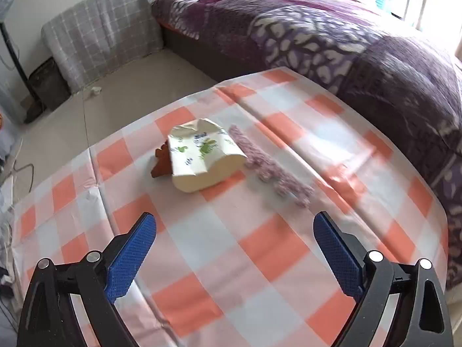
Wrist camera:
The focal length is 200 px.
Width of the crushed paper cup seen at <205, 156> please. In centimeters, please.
around 7.6 centimeters

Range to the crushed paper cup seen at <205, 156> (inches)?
around 8.9 inches

